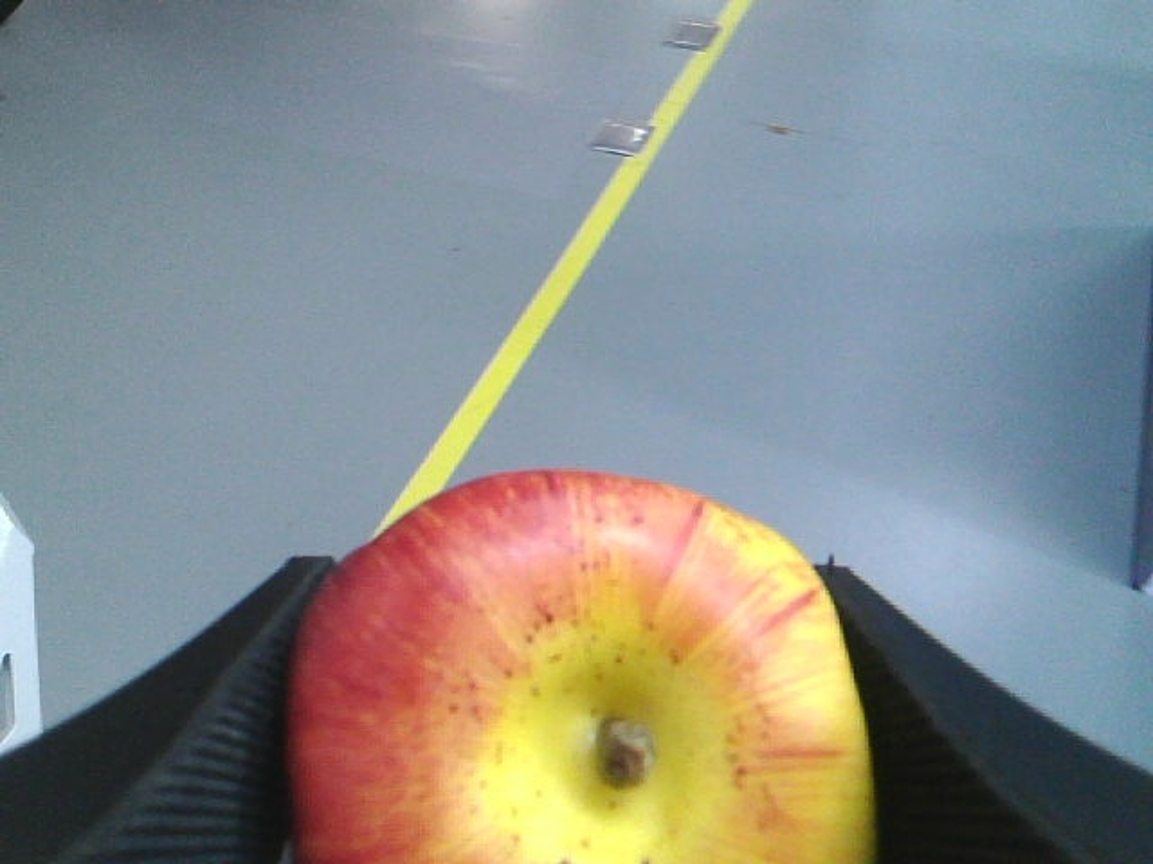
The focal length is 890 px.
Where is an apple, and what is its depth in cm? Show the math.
Position in the image: (573, 666)
Edges: (292, 666), (849, 666)
Apparent size = 849 - 292 = 557 px
Physical size: about 6.2 cm
Depth = focal length * physical size / apparent size = 890 * 6.2 / 557 = 9.9 cm
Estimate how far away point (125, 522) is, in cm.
141.0
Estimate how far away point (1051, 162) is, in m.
1.781
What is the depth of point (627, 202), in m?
1.815
